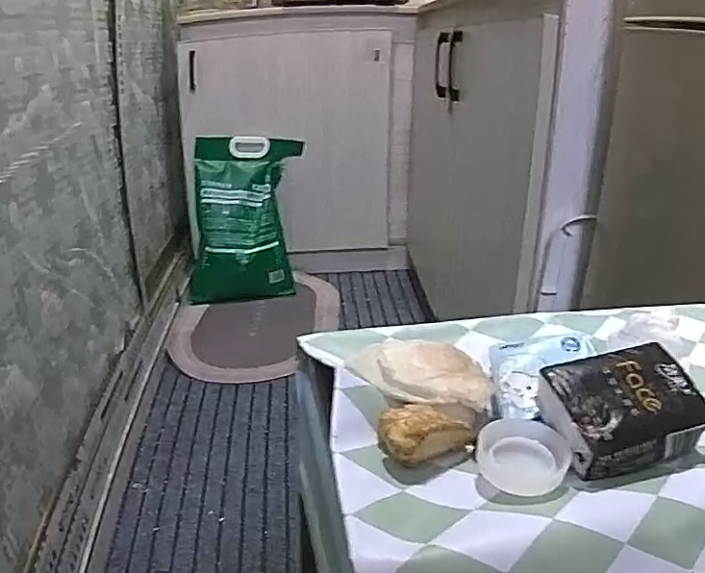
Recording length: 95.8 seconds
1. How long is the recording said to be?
The recording is 95.8 seconds long.
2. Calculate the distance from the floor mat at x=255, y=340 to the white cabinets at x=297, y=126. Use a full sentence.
The estimated distance from the white cabinets at x=297, y=126 to the floor mat at x=255, y=340 is 22.3 inches.
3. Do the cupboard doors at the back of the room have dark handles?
Yes, dark handles are visible on the cupboard doors.
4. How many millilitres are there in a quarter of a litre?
250 millilitres
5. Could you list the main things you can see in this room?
There are cabinets, a green sack, floor mats, and a table holding bread-like food, a small round white container, a light blue pack and a black pack.
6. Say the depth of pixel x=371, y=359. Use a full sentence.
Judging by eye, pixel x=371, y=359 is 12.3 inches from the camera.
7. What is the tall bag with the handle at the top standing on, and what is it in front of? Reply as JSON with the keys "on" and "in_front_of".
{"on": "floor mat", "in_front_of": "cabinet"}
